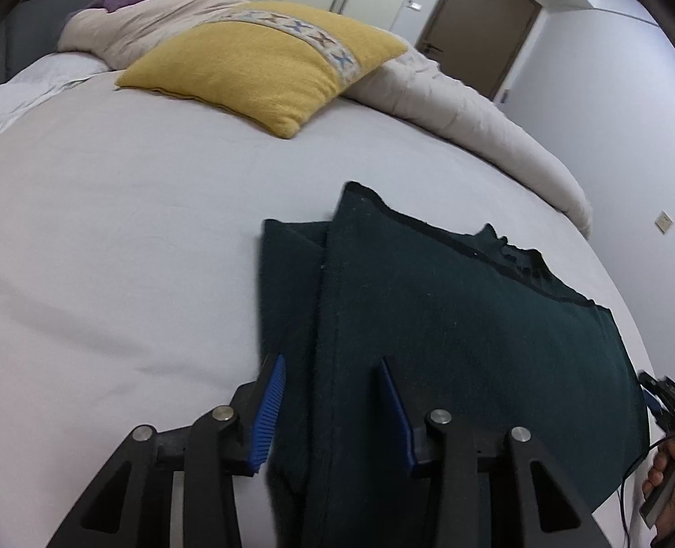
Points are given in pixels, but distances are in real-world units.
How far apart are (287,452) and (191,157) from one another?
0.246m

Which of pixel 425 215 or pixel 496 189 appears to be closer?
pixel 425 215

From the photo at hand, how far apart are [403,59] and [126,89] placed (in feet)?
2.468

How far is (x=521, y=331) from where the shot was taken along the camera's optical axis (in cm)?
17.5

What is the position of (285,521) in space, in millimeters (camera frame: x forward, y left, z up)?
(74, 19, -93)

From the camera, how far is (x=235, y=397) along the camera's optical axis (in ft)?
0.274

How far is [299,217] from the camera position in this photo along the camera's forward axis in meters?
0.204

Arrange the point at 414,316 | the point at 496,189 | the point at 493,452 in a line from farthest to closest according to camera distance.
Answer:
the point at 496,189, the point at 414,316, the point at 493,452

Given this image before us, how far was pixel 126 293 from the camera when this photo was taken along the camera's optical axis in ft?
0.381

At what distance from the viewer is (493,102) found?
208.9cm

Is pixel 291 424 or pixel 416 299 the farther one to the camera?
pixel 416 299

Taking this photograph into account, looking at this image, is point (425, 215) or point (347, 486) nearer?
point (347, 486)

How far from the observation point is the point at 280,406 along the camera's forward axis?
101 millimetres

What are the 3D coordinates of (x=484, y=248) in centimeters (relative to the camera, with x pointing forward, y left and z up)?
(24.9, -14.4, 2.6)

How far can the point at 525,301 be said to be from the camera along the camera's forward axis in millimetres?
210

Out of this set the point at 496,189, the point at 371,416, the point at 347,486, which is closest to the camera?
the point at 347,486

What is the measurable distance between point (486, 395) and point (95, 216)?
0.273m

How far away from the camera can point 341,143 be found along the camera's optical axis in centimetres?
33.9

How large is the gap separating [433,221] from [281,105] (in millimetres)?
228

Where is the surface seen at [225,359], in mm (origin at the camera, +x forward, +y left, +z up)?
(116, 51, -39)

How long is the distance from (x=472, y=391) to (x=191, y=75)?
49.0cm

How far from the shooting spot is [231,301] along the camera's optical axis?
0.450 feet

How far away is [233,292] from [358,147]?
289 millimetres
